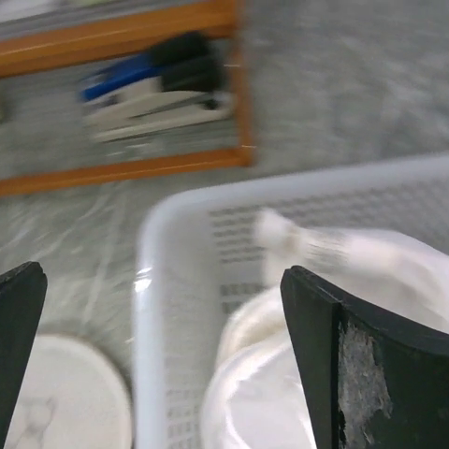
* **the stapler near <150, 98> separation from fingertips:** 28.1 cm
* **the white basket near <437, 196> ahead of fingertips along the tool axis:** 11.9 cm
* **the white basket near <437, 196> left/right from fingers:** right 19.1 cm
